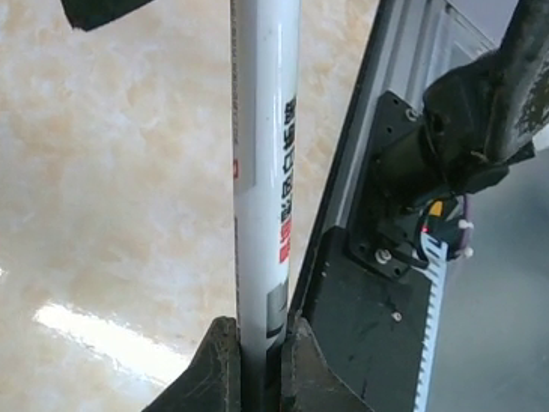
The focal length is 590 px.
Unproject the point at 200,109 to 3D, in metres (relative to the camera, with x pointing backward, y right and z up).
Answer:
(-0.470, -0.058, 0.076)

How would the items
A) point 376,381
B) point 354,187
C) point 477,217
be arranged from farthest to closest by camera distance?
point 477,217
point 354,187
point 376,381

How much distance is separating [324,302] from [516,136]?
38.1cm

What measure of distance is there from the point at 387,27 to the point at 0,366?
1.722 feet

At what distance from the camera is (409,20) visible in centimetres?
69.2

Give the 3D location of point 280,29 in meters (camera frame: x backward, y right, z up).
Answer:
(-0.088, 0.001, 0.026)

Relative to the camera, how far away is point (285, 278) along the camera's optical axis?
11.0 centimetres

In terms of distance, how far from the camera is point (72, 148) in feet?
1.29

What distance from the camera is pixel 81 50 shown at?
42.7 cm

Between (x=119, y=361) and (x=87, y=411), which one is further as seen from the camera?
(x=119, y=361)

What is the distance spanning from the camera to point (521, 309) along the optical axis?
608mm

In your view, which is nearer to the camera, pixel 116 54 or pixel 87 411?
pixel 87 411

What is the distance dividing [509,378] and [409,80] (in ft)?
1.06

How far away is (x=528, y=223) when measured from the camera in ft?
2.21

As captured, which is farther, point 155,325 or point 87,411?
point 155,325

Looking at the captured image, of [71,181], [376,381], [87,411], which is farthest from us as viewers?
[376,381]

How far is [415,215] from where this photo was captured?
0.54 meters

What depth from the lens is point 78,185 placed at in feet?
1.27

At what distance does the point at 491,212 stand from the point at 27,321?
0.49 metres

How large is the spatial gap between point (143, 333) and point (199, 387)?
11.44 inches

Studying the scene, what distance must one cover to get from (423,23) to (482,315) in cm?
34.7

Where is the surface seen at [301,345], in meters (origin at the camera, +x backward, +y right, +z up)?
(-0.117, 0.005, -0.028)

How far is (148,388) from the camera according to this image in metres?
0.36
